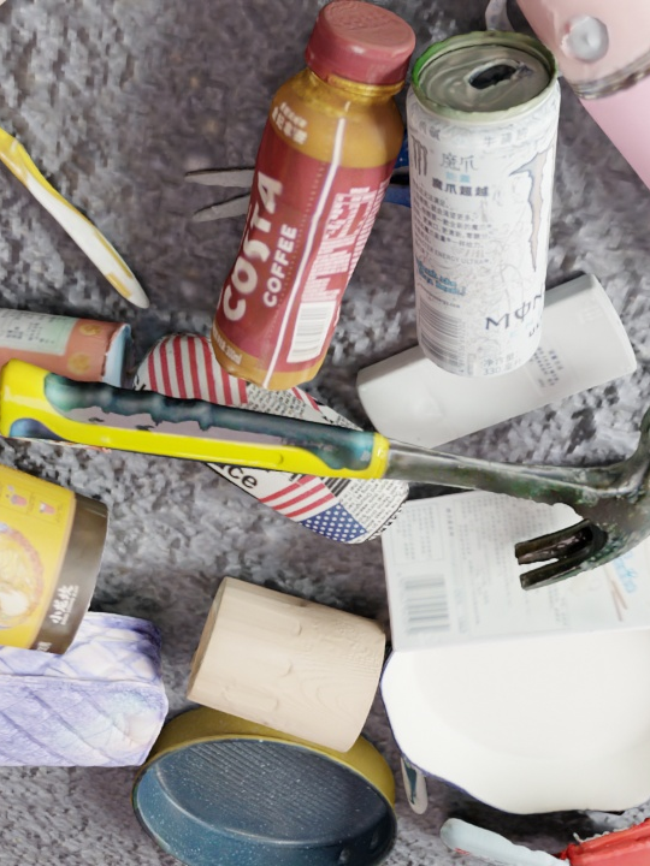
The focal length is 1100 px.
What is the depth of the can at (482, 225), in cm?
46.7
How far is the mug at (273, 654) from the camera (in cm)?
70.4
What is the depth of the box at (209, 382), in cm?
59.9
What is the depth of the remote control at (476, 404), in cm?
56.3
